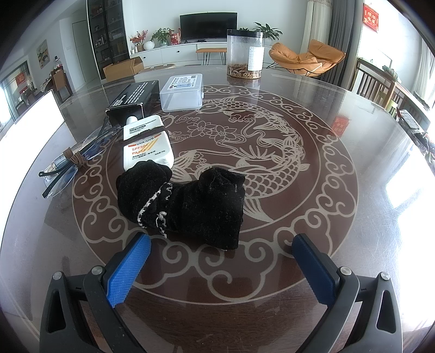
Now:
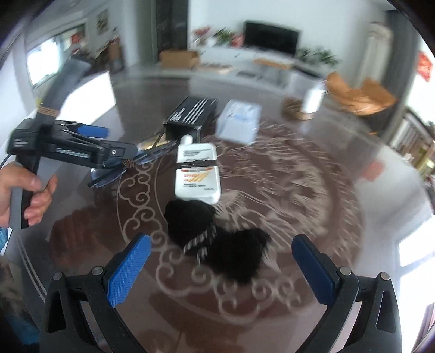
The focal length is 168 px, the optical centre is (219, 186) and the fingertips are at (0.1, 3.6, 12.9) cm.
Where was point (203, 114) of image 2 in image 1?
[145, 93]
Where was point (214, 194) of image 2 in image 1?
[166, 156]
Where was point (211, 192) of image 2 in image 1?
[162, 154]
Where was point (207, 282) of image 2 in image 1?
[185, 261]
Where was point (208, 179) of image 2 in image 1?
[158, 145]
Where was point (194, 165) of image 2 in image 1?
[141, 137]
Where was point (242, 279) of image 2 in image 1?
[229, 245]
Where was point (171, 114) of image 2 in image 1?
[113, 102]
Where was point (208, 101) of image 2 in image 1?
[149, 82]
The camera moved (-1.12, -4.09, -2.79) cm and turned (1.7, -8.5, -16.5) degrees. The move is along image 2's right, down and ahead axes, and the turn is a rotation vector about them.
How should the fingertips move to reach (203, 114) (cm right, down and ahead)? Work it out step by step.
Match in image 1: (145, 93)
Lens distortion: too large to triangulate
Depth ~ 24.7 cm
Right of the camera ~ -2.5 cm
Down from the camera ~ -11.3 cm
Offset = (right, down, depth) - fingertips = (-2.5, -11.3, 24.7) - (0.1, 3.6, 12.9) = (-2.6, -14.9, 11.8) cm
Is that point where the fingertips would close? no
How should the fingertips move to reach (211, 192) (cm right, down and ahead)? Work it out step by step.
Match in image 1: (162, 154)
Lens distortion: small
Without the rotation = (162, 154) rotated by (-1.7, 8.5, 16.5) degrees = (199, 149)
Shift in y = 149 - 192 = -43 px
Pixels from centre = 149 - 186 = -37 px
Depth = (focal length * move down - pixels from centre * move ahead) / shift = (168 * (-4.09) - (-37) * (-2.79)) / (-43) = (-687.12 - 103.23) / (-43) = -790.35 / (-43) = 18.4 cm
Right of the camera = (x - centre x) * depth / focal length = (211 - 219) * 18.4 / 168 = -0.9 cm
Down from the camera = (y - centre y) * depth / focal length = (192 - 186) * 18.4 / 168 = 0.7 cm
Offset = (right, down, depth) - fingertips = (-0.9, 0.7, 18.4) - (0.1, 3.6, 12.9) = (-1.0, -2.9, 5.5) cm
Is that point where the fingertips would close? no
